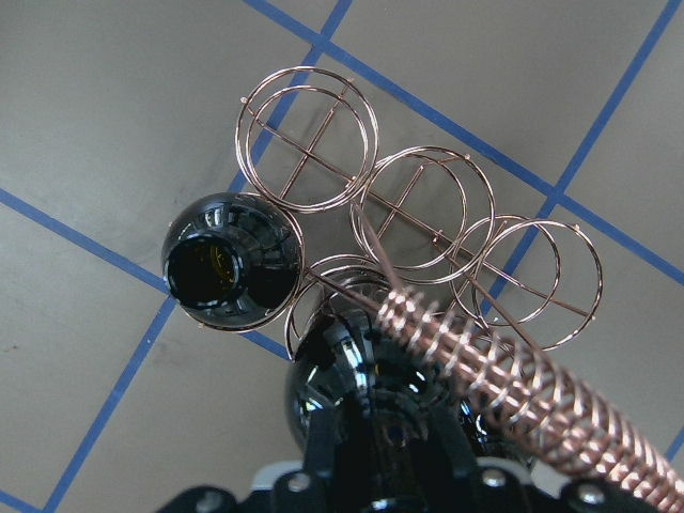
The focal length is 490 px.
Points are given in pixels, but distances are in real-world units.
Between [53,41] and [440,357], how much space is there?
0.39 metres

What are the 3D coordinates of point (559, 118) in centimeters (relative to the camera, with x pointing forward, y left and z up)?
(41.6, -17.8, 11.4)

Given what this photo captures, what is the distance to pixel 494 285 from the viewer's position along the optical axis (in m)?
0.43

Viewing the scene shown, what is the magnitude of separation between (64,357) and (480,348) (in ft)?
1.24

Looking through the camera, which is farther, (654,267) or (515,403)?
(654,267)

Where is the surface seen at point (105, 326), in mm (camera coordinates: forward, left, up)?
(418, 206, -62)

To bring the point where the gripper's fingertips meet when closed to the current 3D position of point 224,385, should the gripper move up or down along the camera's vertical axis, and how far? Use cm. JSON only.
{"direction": "down", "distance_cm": 5.5}

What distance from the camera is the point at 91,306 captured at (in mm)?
415

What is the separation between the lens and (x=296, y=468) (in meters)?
0.12

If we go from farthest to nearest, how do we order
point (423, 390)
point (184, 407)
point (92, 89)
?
1. point (184, 407)
2. point (92, 89)
3. point (423, 390)

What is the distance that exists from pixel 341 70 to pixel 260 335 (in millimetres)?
232

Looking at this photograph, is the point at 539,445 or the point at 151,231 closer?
the point at 539,445

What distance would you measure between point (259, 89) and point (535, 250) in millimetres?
270

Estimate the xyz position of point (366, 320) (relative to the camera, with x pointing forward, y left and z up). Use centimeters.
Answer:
(19.5, -0.7, -2.6)

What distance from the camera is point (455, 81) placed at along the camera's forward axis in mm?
407

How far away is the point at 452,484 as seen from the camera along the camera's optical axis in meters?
0.12

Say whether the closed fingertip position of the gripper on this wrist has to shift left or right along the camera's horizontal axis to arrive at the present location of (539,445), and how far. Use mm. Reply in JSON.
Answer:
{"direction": "right", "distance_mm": 59}

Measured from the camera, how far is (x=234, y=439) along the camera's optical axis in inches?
17.24

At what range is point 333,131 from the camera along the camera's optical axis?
1.335 feet

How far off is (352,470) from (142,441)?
0.37 meters

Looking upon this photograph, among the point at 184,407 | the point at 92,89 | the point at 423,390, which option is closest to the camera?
the point at 423,390

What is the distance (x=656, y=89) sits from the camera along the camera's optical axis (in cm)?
41.7

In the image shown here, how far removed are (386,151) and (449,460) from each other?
0.32m

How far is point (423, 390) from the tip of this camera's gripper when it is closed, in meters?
0.02

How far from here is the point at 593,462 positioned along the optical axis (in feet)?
0.58

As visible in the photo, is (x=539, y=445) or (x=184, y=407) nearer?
(x=539, y=445)

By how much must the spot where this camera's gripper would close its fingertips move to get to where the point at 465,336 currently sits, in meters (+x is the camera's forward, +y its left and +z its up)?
(0.022, -0.032, 0.030)
